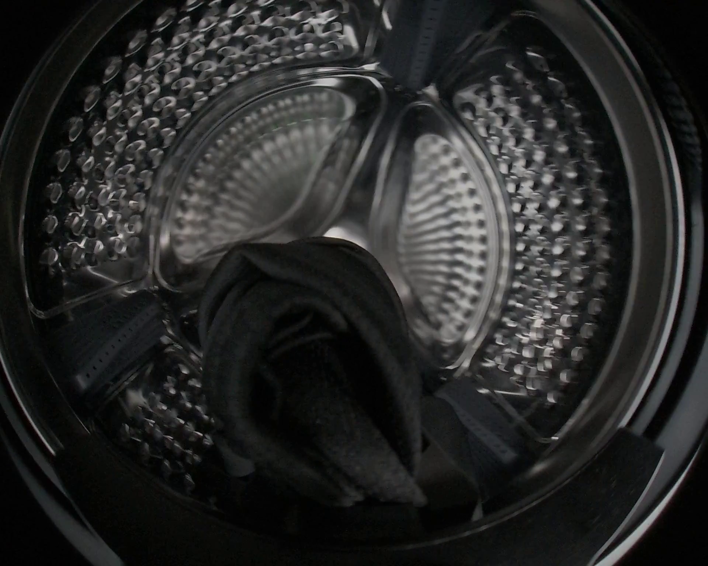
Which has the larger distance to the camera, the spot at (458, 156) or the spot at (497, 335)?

the spot at (497, 335)

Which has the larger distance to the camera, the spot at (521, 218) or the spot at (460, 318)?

the spot at (460, 318)

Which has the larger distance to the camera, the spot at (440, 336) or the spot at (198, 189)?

the spot at (440, 336)

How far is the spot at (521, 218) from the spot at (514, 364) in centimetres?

19.1 cm

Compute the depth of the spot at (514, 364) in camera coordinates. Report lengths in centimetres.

19.6 cm

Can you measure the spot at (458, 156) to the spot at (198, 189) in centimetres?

32.5 cm

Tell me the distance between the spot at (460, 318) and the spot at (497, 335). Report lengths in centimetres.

6.3 cm

